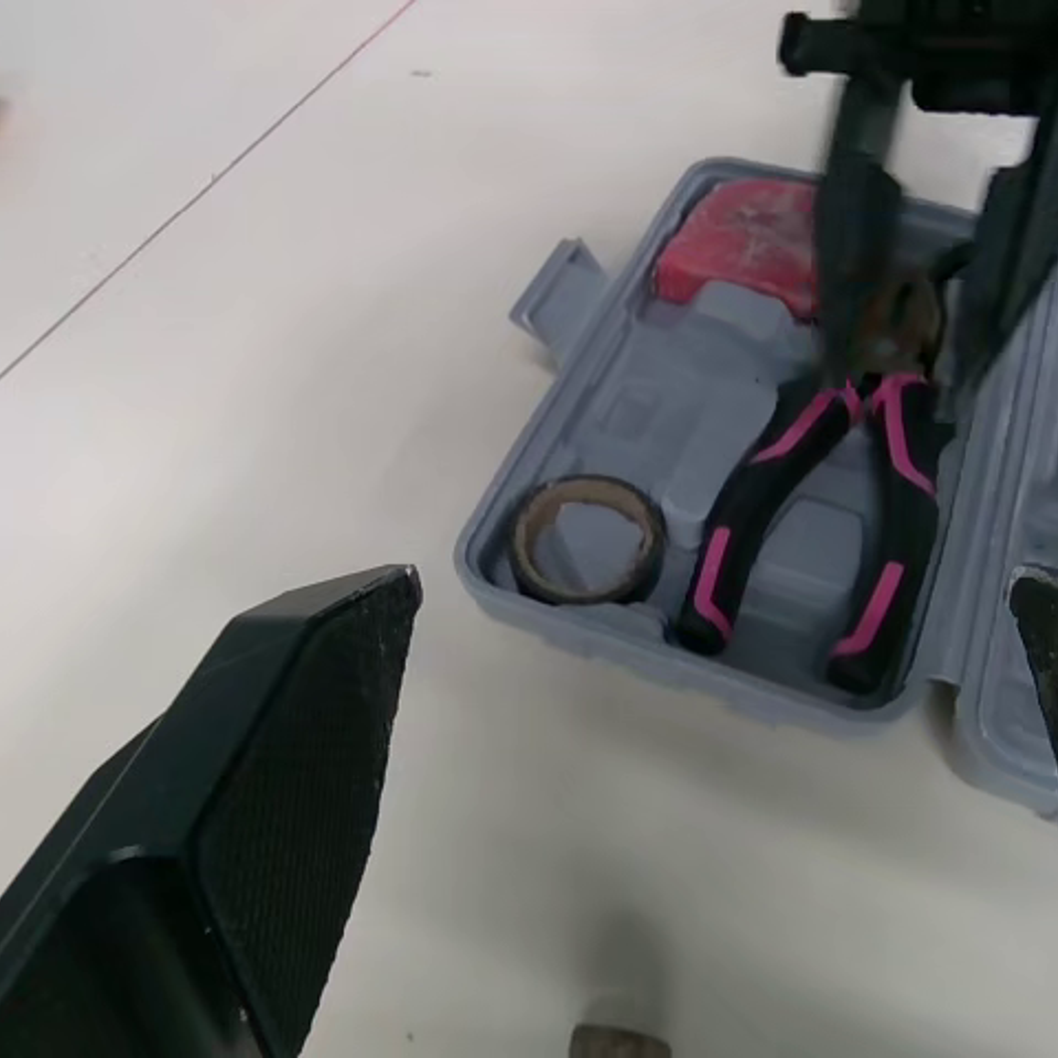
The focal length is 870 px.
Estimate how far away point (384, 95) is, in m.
0.38
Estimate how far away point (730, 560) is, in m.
0.22
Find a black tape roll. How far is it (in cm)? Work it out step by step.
Pixel: (598, 490)
Edge pixels: (510, 540), (666, 540)
Size in the image = 666 - 510 = 156 px
Actual size ~ 4.2 cm
Distance from the camera = focal length * actual size / size in the image = 870 * 4.2 / 156 = 23.4 cm
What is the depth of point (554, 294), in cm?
26.3
